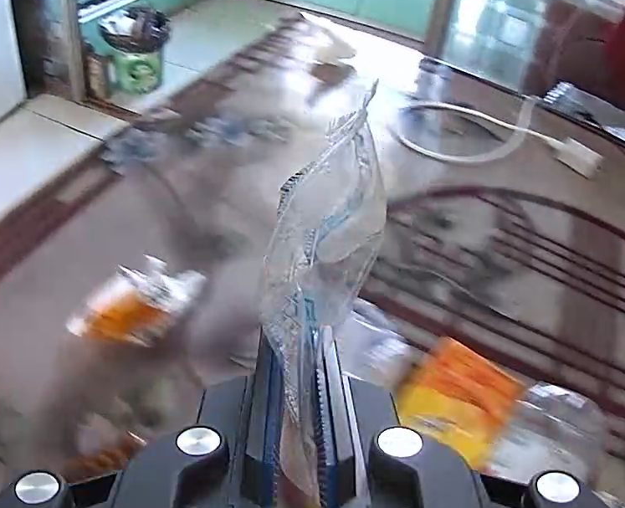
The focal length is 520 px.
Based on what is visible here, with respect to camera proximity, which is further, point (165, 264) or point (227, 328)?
point (165, 264)

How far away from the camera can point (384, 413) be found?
0.09 meters

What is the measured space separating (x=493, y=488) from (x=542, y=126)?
586 mm

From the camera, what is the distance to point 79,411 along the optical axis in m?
0.28

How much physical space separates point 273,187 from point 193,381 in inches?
7.56

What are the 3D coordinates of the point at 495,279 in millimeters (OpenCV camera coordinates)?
(146, 21, 393)

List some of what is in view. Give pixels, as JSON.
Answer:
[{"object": "clear plastic wrapper", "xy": [328, 230]}]

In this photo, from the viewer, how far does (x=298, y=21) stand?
0.68 m

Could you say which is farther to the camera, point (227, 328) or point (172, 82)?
point (172, 82)

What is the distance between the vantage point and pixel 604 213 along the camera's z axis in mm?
473

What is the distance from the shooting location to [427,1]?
235.3 centimetres

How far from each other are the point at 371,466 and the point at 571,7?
1145 mm

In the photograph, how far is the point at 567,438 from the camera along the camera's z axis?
0.759 feet

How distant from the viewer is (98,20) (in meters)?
1.75

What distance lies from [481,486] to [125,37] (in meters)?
1.94

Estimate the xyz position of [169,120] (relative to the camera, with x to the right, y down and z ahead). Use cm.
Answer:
(-14.1, -13.1, 48.3)

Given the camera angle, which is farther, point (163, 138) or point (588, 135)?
point (588, 135)

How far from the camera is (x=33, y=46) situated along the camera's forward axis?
172.0 centimetres
